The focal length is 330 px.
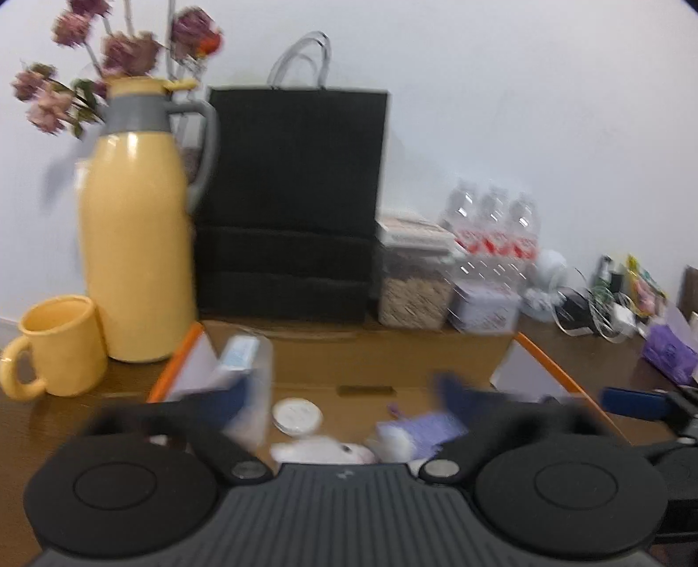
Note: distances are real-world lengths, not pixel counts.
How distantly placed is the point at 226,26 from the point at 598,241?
870 mm

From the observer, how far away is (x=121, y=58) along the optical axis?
0.807 feet

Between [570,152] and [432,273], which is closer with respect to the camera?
[432,273]

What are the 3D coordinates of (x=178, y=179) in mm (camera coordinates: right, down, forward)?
(-182, -113, 309)

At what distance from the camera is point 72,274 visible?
1.734 ft

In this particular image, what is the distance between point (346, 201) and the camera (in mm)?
423

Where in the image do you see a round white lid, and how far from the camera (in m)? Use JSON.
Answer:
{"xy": [296, 416], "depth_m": 0.265}

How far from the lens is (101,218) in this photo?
0.258 meters

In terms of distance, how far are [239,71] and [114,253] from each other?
0.370 meters

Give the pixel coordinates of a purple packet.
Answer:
(668, 355)

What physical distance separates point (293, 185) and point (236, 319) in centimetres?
20.4

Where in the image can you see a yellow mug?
(62, 347)

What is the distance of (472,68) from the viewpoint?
46.5cm

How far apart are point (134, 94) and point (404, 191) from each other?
0.431 m

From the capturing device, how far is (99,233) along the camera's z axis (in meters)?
0.263

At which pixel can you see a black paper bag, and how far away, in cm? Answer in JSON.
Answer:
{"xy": [290, 196], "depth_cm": 42.1}

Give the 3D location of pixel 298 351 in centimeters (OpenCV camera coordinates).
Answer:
(-4.7, 6.3, 29.9)

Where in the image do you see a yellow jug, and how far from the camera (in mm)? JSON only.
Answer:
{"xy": [132, 244], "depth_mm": 278}

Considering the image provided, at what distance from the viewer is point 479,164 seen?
1.727 ft

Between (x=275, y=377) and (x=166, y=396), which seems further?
(x=275, y=377)

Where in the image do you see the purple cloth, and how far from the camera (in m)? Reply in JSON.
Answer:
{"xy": [419, 428], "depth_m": 0.260}

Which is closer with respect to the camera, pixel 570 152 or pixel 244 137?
pixel 244 137

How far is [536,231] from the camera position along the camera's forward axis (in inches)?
21.15
